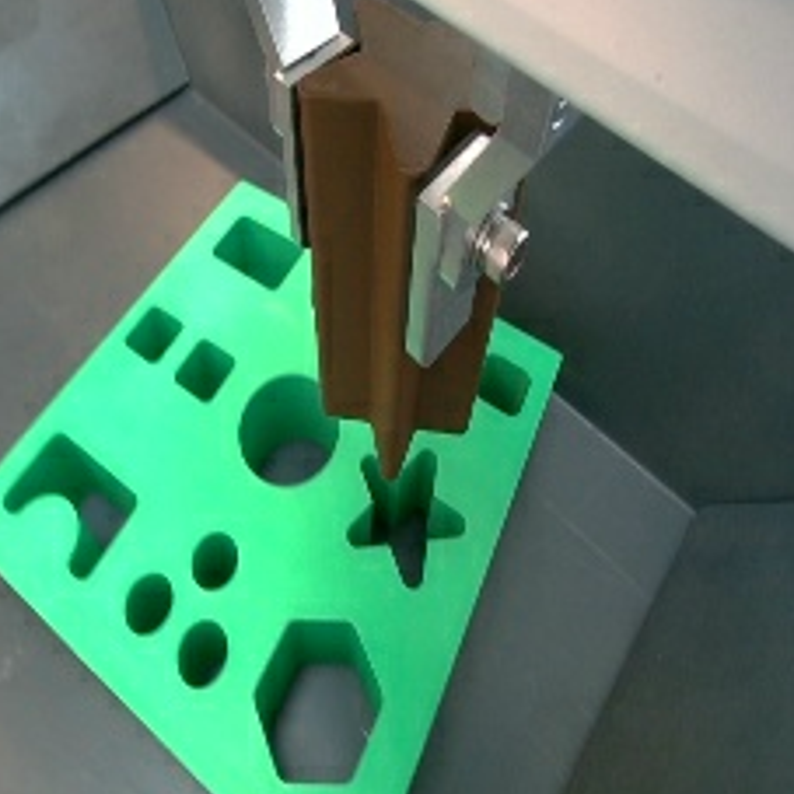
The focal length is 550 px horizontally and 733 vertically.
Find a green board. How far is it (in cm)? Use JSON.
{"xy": [148, 515], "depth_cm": 26.4}
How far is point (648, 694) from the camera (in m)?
0.255
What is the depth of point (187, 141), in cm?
48.4
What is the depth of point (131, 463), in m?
0.278
